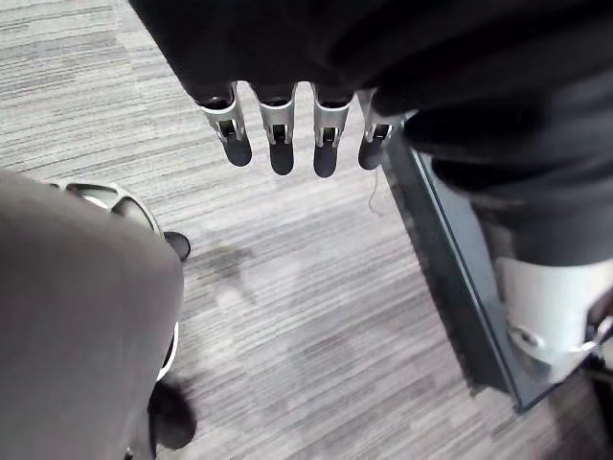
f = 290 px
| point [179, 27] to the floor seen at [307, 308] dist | 56.6 centimetres |
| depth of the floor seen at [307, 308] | 60.0 centimetres |
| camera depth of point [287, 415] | 55.6 centimetres |
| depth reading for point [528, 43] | 4.8 centimetres |
